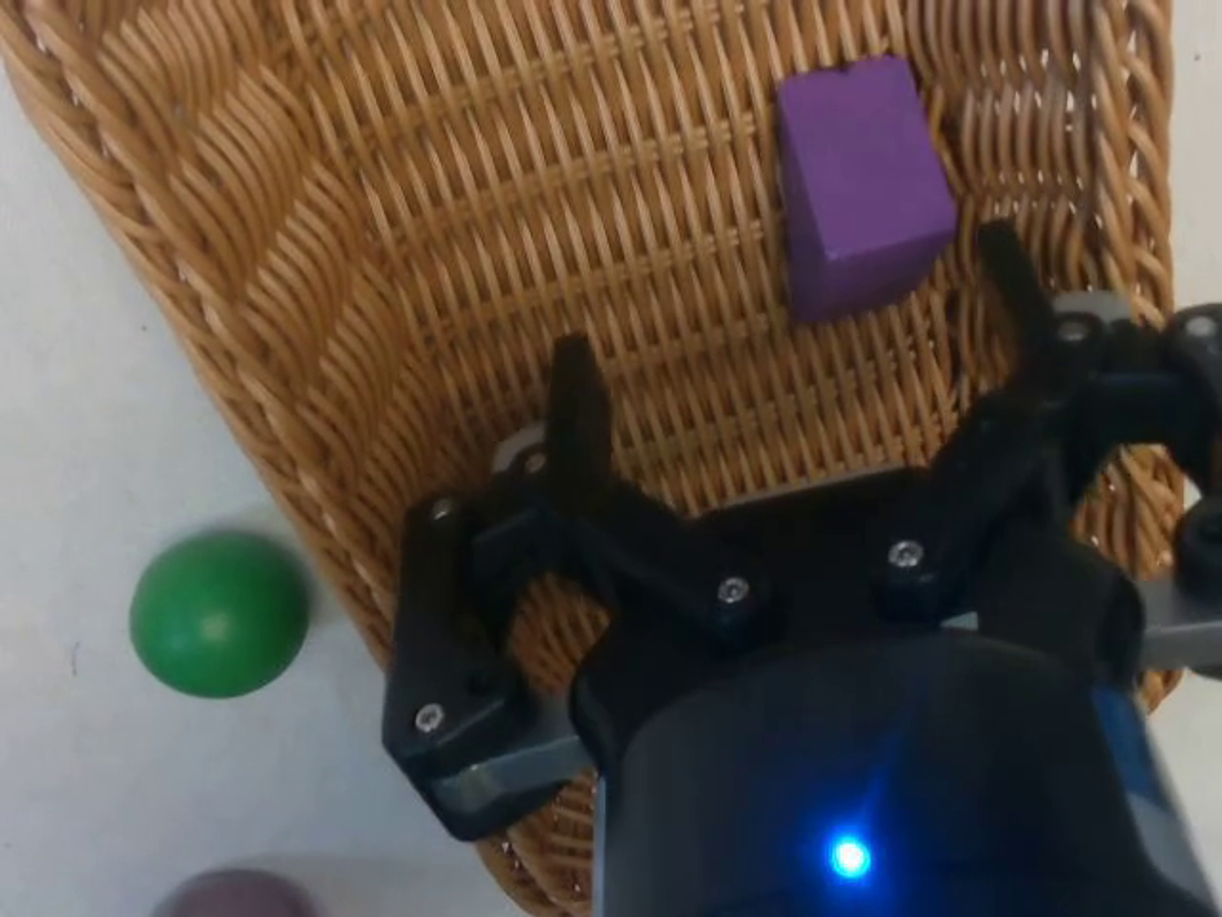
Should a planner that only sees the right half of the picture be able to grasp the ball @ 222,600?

No

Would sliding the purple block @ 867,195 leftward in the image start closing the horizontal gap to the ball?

Yes

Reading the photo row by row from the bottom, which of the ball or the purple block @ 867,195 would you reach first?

The ball

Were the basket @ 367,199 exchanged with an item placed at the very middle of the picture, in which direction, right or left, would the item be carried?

Left

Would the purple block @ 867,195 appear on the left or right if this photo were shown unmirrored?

Right

